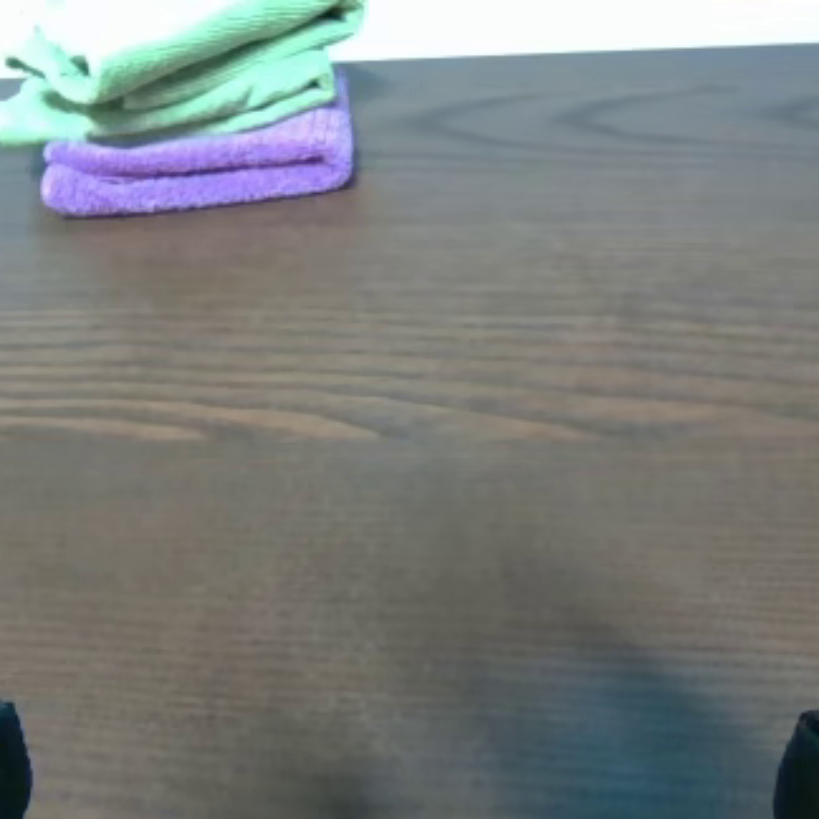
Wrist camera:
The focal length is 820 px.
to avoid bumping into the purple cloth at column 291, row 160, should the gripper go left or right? right
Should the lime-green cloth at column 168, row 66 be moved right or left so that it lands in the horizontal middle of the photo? right
